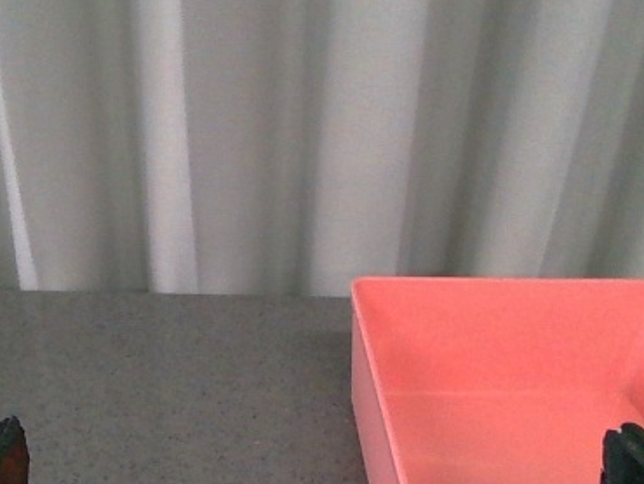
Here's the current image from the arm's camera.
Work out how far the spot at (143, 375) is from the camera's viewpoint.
57.8 centimeters
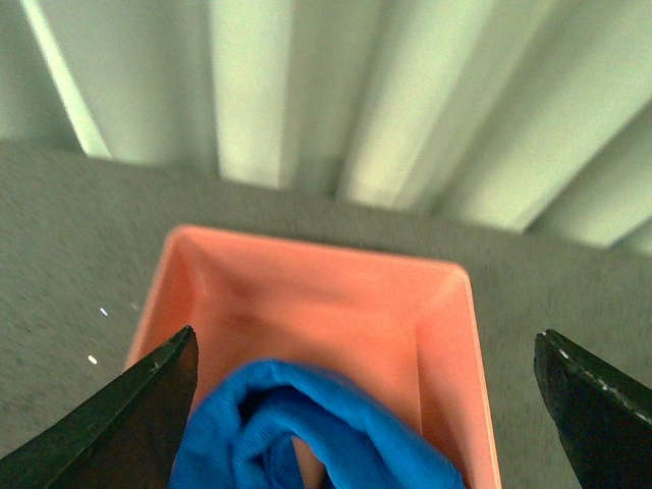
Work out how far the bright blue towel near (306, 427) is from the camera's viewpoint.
26.7 centimeters
